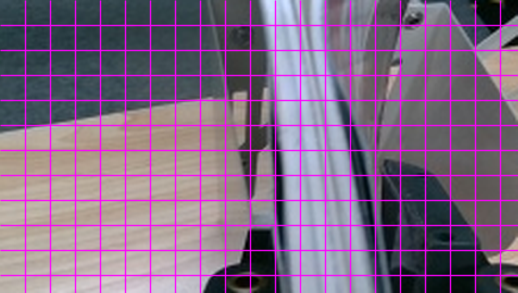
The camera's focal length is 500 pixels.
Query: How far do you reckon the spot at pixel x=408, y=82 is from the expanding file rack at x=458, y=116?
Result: 4.1 centimeters
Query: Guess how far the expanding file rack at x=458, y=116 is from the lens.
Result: 21.5 centimeters
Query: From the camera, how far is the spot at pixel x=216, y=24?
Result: 19.5 centimeters
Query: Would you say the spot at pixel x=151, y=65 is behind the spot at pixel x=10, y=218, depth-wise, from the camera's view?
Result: yes
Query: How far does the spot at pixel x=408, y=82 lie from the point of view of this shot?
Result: 24.9 centimeters
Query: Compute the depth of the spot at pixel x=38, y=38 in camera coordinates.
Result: 132.1 centimeters
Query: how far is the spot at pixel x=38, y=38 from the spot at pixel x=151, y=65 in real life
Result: 29.5 centimeters
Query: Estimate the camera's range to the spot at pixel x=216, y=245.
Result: 31.2 centimeters
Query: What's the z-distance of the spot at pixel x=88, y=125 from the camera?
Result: 36.1 centimeters
